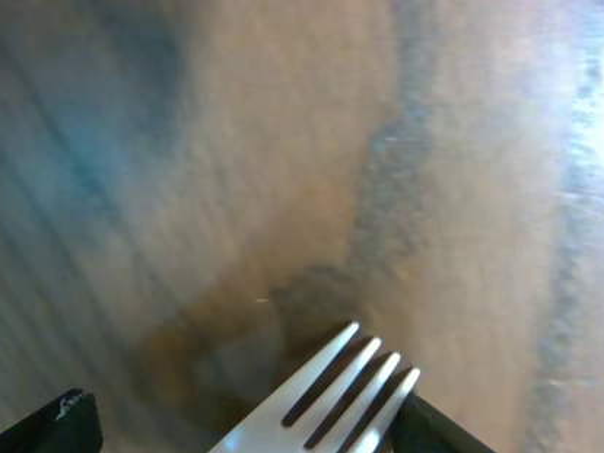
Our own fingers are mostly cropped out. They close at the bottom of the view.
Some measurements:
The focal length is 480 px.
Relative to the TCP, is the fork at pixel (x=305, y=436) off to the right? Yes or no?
Yes
